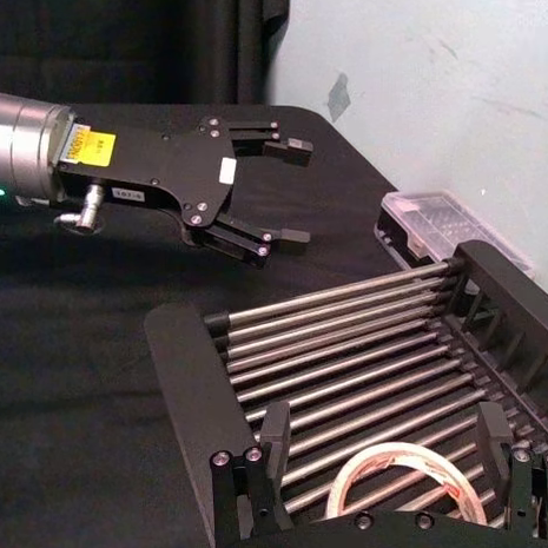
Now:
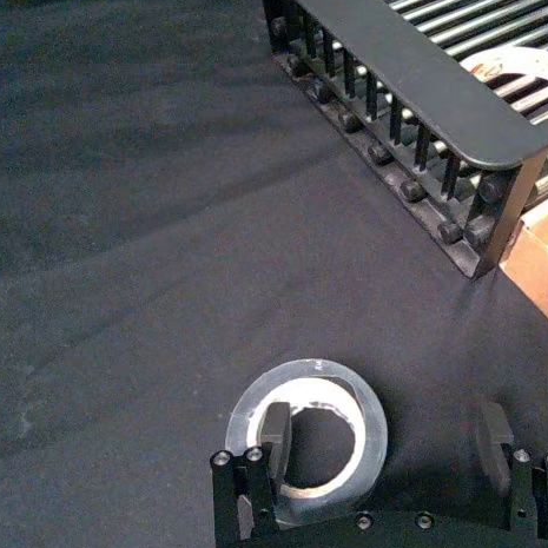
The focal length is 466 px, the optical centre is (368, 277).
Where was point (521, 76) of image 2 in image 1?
[411, 470]
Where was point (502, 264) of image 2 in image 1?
out of view
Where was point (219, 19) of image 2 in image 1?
[139, 334]
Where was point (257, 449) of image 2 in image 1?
on the gripper
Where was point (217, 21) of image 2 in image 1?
[136, 336]
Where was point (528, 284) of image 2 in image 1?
out of view
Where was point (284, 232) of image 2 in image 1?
out of view
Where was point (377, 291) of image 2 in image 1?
out of view
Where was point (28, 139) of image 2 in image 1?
out of view
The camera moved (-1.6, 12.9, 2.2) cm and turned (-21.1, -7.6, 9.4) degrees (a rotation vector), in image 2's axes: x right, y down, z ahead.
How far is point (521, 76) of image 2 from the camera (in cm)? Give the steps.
Same point in image 1: (411, 470)
Lens distortion: small
Without the rotation = (411, 470) rotated by (21.1, 7.6, -9.4) degrees = (485, 277)
Parallax in y = 277 − 76 = 201 px
Pixels from centre = 277 − 277 = 0 px
Depth = (focal length × move down − pixels from centre × move ahead) / parallax = (466 × 12.9 − 0 × 2.2) / 201 = (6011.4 − 0) / 201 = 6011.4 / 201 = 29.9 cm
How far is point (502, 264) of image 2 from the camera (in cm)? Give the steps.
Same point in image 1: out of view, so can't triangulate
Depth by eye ≈ 23.0 cm
